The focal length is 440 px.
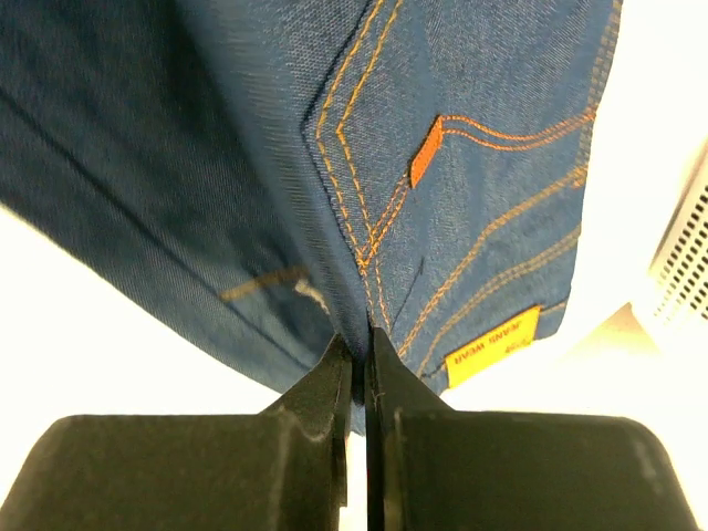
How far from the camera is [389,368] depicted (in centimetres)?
10.0

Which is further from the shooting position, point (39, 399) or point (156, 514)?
point (39, 399)

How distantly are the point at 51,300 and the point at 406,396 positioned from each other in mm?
141

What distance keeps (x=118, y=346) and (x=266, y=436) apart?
0.18m

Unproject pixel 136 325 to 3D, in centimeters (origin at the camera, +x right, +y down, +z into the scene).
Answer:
(-9.6, 1.9, 17.7)

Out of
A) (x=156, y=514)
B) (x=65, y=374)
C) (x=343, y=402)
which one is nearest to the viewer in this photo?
(x=156, y=514)

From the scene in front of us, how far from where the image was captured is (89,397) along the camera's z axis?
0.615ft

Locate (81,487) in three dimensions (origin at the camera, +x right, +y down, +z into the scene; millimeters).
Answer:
(-19, 14, 29)

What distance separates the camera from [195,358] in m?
0.20

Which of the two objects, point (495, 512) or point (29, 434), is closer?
point (495, 512)

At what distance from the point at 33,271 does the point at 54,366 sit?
0.05m

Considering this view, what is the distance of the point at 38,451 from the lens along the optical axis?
0.100 feet

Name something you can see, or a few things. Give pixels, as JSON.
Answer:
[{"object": "back pocket", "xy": [476, 166]}]

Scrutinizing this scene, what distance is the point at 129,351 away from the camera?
183mm

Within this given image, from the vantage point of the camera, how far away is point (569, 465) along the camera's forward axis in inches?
1.17

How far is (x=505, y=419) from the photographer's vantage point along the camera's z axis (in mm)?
32

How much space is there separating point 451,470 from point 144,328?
0.18m

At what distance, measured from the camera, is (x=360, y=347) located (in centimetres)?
11.8
